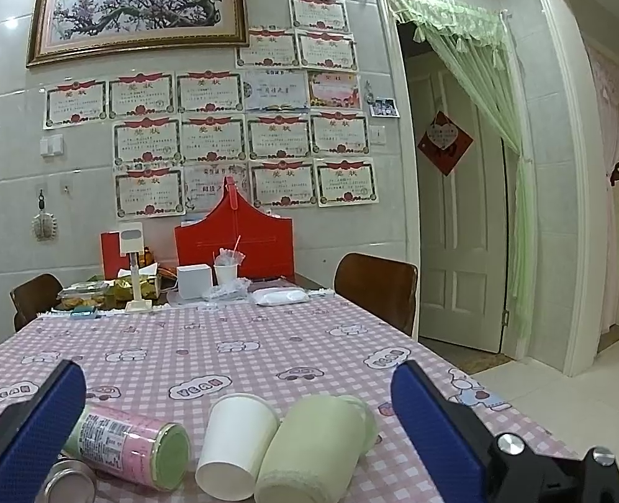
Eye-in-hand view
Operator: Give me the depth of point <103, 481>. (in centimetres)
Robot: 27.7 cm
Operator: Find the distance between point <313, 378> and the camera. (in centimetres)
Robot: 54.1 cm
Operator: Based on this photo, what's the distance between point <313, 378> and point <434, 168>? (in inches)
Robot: 87.3 in
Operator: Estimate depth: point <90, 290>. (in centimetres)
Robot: 97.5 cm
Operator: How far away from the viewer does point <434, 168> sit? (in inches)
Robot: 96.7 in
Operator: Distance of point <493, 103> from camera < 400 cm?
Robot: yep
